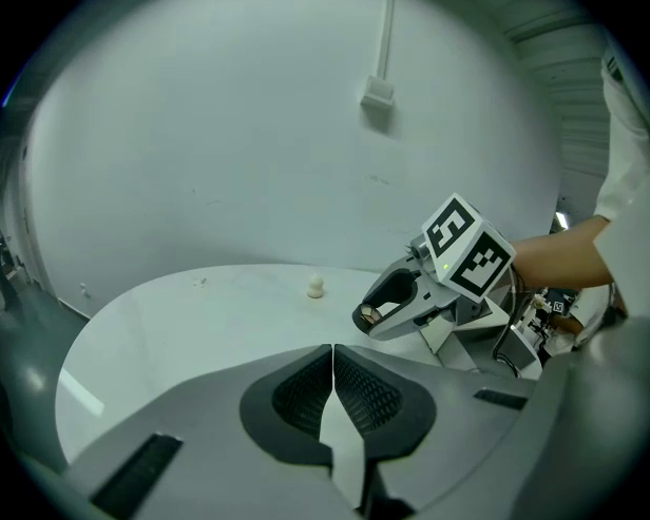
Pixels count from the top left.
In this picture, how far from the camera is the compact at pixel column 368, row 313? Roughly is fine. Reply in plain English.
It's about 22 cm away.
In this picture, how far from the camera is the spot at pixel column 464, row 347? Roughly is fine. Reply in plain English.
It's about 20 cm away.
In this picture, how far from the camera is the spot at pixel column 217, row 135? Roughly is fine. Reply in plain English.
It's about 35 cm away.
In this picture, how far from the camera is the spot at pixel column 288, row 282? Roughly is fine. Reply in plain English.
It's about 42 cm away.
In this picture, how far from the camera is the spot at pixel column 283, row 276? Roughly is fine. Reply in plain English.
It's about 44 cm away.
In this picture, how far from the camera is the spot at pixel column 290, row 145? Roughly is fine. Reply in plain English.
It's about 39 cm away.
distance from camera to the spot at pixel column 253, row 223? Roughly is fine. Reply in plain English.
Depth: 47 cm.
what is distance between the compact at pixel column 368, row 313 and the spot at pixel column 283, row 276
Roughly is fine. Reply in plain English.
That's roughly 29 cm.
